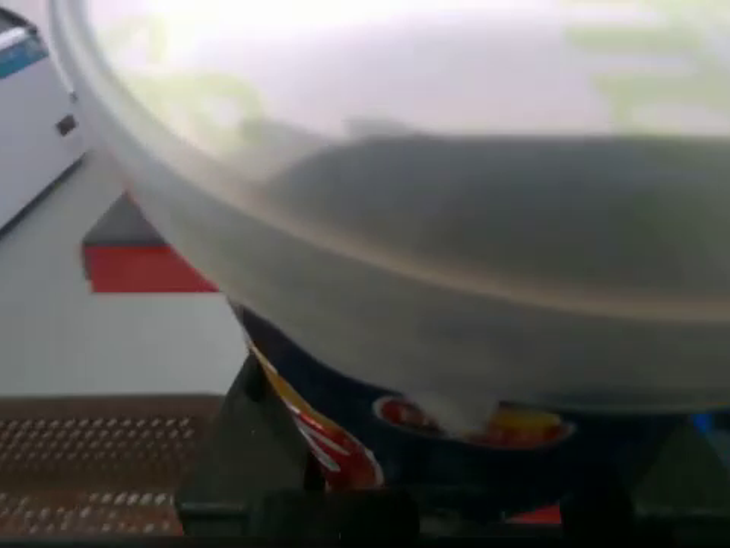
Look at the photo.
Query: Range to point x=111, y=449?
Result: approx. 15.7 in
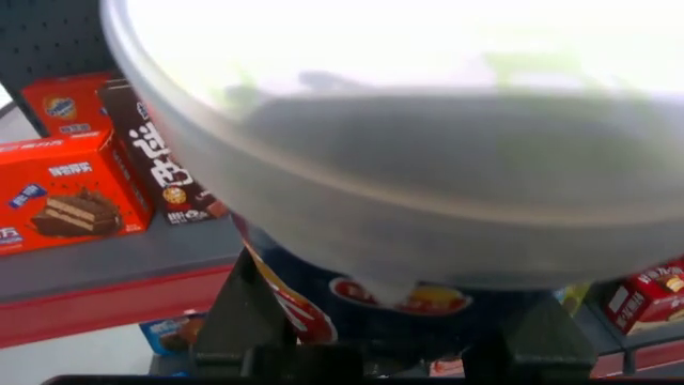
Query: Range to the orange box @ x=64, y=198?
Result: approx. 12.6 in
